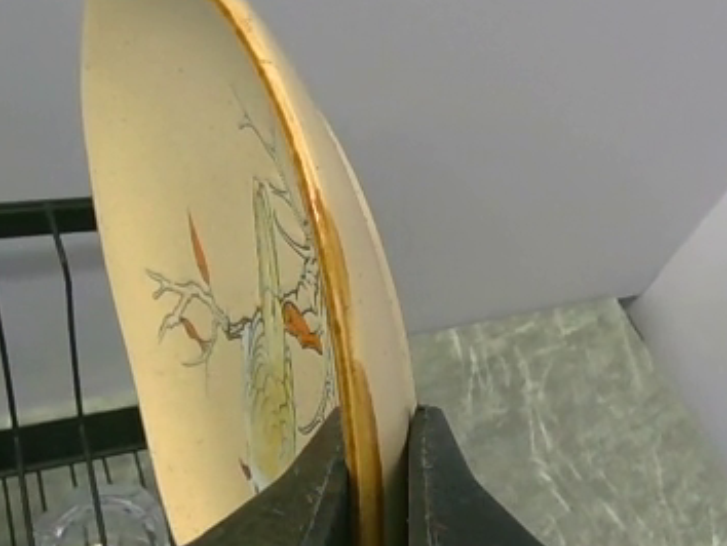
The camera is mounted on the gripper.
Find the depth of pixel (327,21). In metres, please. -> 0.357 m.
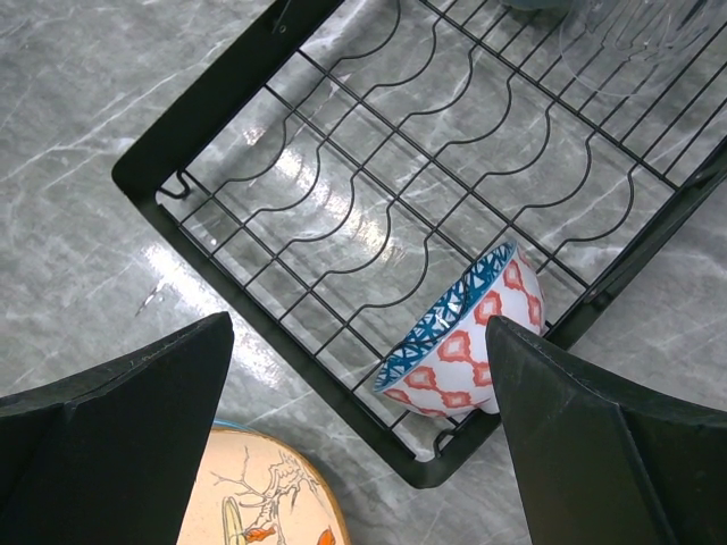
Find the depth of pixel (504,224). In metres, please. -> 0.328 m.
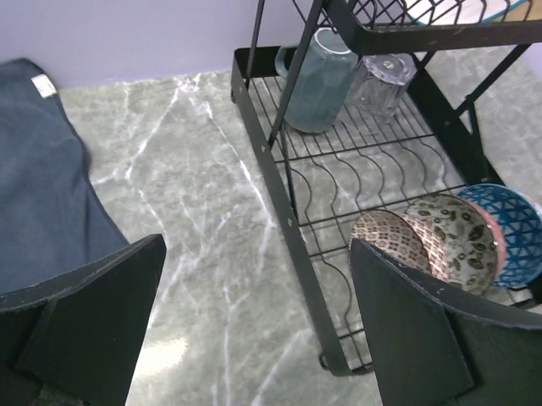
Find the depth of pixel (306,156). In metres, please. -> 0.451 m.
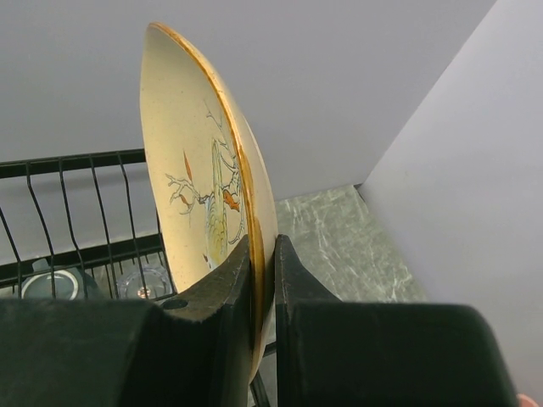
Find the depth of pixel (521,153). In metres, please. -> 0.444 m.
